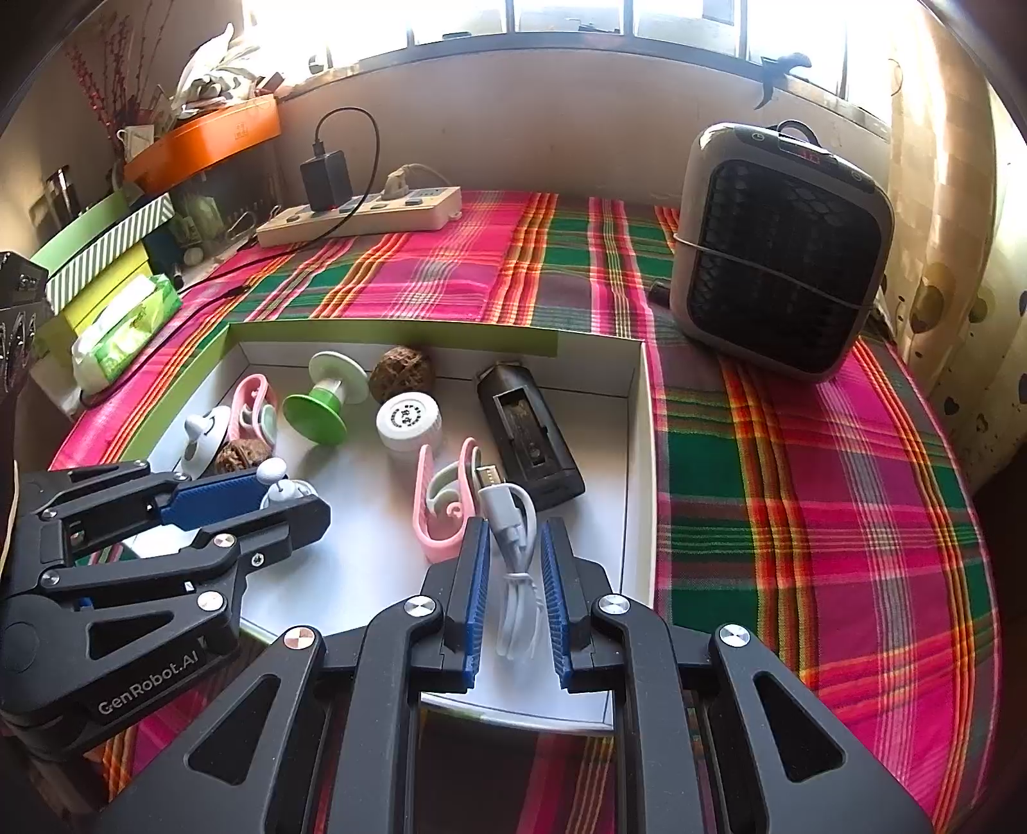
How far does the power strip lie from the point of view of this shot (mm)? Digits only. 341
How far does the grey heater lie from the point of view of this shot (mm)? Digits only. 143
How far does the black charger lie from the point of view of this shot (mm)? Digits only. 145
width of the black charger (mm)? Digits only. 24
